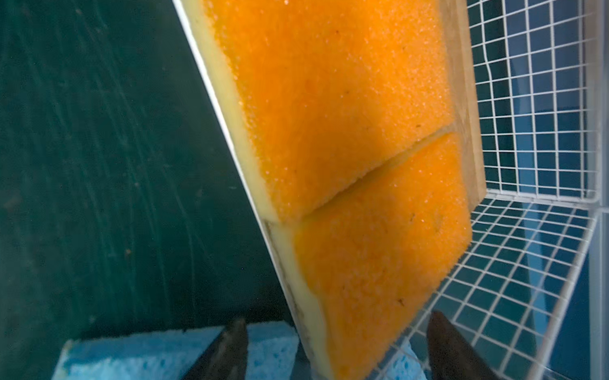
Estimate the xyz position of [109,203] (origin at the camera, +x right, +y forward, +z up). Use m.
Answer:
(-0.060, 0.092, -0.004)

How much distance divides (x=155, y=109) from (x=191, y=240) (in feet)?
0.147

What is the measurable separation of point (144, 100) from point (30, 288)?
0.058 meters

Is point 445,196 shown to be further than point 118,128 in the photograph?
Yes

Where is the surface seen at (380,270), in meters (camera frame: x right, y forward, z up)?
(0.033, 0.113, -0.031)

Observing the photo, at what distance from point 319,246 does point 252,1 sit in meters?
0.073

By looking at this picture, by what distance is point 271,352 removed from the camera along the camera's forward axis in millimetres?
112

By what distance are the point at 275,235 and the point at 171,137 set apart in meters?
0.048

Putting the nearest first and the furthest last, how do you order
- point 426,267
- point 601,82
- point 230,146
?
1. point 230,146
2. point 426,267
3. point 601,82

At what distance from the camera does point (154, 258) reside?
10.0 centimetres

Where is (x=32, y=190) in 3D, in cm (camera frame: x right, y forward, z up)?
(-7.3, 8.3, 0.0)

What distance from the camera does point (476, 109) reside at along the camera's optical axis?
201mm

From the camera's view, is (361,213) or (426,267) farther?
(426,267)

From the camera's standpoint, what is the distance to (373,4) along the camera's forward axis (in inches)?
3.85

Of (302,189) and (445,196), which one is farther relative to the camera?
(445,196)

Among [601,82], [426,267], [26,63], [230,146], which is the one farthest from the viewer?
[601,82]

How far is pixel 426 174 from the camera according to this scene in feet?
0.412

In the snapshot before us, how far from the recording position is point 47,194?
3.32 inches

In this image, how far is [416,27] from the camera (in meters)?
0.113

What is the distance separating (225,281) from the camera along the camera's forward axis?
4.52 inches

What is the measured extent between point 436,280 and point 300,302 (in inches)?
3.02

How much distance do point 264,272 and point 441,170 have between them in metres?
0.098

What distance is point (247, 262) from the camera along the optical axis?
119 millimetres
